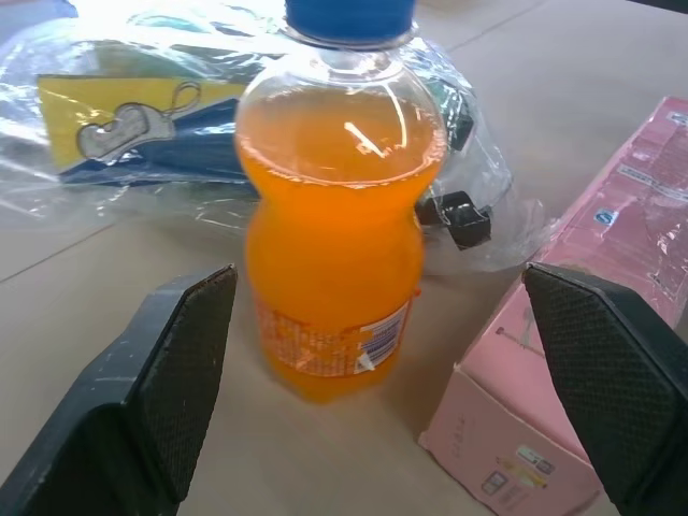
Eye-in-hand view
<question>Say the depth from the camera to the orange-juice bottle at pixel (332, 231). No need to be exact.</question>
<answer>About 120 millimeters from the camera.</answer>
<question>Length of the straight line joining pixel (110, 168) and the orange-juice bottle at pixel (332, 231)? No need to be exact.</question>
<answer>Roughly 152 millimeters in a straight line.</answer>
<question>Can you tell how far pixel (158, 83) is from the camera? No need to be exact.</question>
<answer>About 190 millimeters.</answer>
